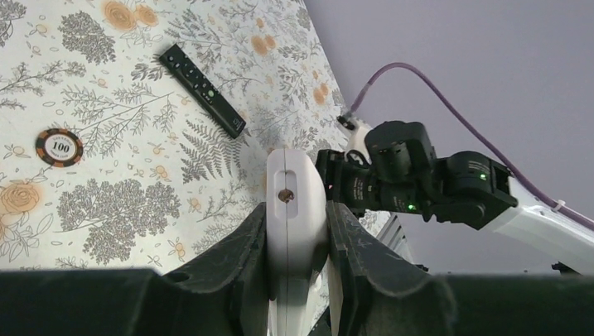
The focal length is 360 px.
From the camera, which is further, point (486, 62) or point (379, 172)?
point (486, 62)

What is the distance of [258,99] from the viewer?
0.62m

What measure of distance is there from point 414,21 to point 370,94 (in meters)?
0.19

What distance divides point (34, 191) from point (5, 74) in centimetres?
11.3

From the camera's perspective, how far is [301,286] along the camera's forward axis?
0.383ft

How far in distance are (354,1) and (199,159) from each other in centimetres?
55.9

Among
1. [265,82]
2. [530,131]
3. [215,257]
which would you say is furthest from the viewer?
[530,131]

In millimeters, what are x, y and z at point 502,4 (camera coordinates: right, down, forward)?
(399, -318, 668)

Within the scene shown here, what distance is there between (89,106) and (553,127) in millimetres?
797

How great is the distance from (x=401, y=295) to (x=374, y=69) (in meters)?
0.85

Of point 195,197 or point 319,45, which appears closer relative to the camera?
point 195,197

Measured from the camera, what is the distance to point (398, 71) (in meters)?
0.81

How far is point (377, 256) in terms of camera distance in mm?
87

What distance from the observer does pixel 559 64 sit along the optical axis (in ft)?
2.13

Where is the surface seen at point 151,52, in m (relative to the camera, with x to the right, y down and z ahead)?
(-0.191, -0.152, 0.471)

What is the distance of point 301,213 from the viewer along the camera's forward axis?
0.11m

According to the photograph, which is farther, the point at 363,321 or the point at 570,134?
the point at 570,134

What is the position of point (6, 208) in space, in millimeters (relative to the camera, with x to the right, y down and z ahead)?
(-251, 35, 314)

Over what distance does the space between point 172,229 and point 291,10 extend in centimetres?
57.1

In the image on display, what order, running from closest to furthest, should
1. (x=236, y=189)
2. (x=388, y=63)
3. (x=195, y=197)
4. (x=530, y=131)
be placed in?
1. (x=195, y=197)
2. (x=236, y=189)
3. (x=530, y=131)
4. (x=388, y=63)

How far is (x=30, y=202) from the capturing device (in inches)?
12.91

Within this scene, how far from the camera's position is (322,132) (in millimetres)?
752

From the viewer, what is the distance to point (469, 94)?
29.52 inches
